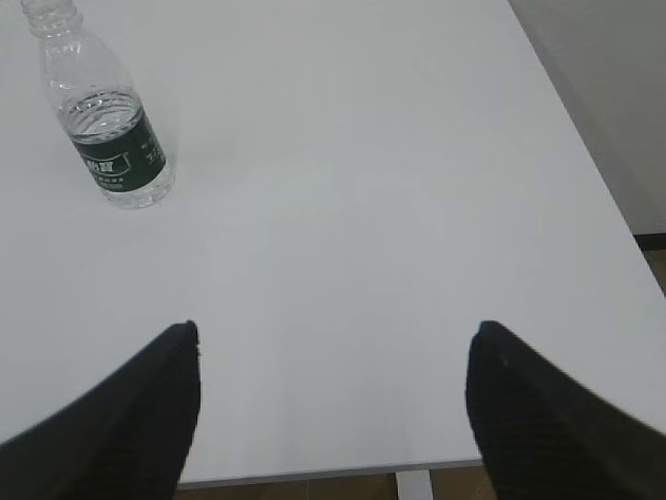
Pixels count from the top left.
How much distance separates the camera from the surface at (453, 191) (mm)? Approx. 447 mm.
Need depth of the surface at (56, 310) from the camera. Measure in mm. Approx. 383 mm.
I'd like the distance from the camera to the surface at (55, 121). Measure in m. Approx. 0.504 m.
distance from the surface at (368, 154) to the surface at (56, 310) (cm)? Approx. 28.4 cm.
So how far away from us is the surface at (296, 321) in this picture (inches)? Approx. 14.8 in.
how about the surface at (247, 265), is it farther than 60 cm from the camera Nope.
